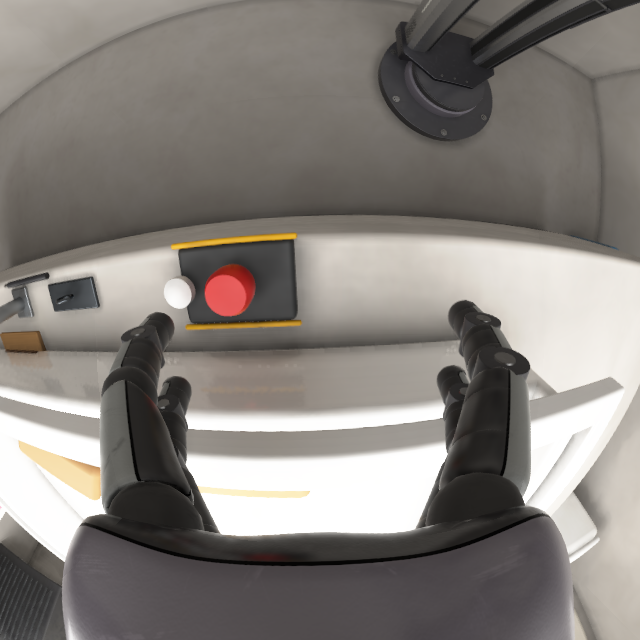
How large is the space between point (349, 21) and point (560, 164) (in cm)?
114.6

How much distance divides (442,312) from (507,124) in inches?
44.78

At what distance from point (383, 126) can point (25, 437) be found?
1.217 metres

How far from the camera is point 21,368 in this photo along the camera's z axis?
1.000 ft

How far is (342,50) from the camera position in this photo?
733 millimetres

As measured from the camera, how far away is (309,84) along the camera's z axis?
793mm

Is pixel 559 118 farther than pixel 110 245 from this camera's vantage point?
Yes

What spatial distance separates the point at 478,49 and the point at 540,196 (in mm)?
718

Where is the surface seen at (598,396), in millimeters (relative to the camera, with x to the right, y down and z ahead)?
(269, 74, 175)

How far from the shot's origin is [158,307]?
14.10 inches

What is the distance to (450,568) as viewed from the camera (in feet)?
0.072

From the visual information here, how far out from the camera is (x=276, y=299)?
1.076 feet

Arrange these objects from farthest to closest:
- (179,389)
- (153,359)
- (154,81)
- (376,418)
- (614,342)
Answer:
(154,81) > (614,342) > (376,418) > (179,389) > (153,359)

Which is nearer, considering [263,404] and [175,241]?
[263,404]

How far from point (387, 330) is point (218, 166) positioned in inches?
35.65

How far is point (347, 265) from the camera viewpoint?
1.141 ft

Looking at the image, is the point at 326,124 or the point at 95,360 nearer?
the point at 95,360

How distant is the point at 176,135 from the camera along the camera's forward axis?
837 mm

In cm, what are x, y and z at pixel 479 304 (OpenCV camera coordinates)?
(23.4, -2.3, 37.5)

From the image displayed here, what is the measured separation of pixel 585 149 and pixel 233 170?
5.728ft

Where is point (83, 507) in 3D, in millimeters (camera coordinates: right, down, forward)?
(-817, 648, 591)

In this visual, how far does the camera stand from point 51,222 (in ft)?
2.954

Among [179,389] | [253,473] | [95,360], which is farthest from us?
[95,360]
